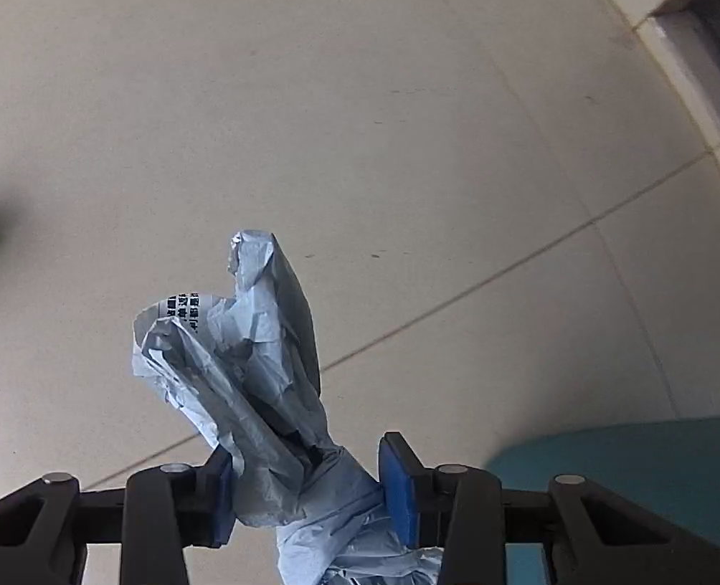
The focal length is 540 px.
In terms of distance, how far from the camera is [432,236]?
44.1 centimetres

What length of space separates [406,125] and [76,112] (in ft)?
0.908

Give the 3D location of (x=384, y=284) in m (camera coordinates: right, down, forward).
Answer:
(0.018, -0.006, 0.421)

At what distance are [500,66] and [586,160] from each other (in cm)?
12.6

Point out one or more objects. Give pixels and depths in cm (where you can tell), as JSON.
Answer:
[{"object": "tile floor", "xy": [248, 53], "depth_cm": 44.4}, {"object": "teal bin", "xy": [678, 462]}, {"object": "crumpled grey-blue wrapper", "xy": [248, 368]}]

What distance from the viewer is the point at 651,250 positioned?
0.505 meters

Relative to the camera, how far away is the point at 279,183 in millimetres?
420

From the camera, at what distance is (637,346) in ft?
1.545

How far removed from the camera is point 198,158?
41.0cm

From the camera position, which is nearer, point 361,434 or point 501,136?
point 361,434

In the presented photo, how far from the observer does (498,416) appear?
0.417 m

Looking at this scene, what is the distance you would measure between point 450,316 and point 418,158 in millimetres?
135

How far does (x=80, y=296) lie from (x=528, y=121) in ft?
1.377

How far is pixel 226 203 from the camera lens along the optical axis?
40.6 centimetres

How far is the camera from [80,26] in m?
0.416

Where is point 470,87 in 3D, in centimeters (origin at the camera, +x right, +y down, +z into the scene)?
(10.5, -19.2, 49.3)

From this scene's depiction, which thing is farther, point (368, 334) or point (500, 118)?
point (500, 118)
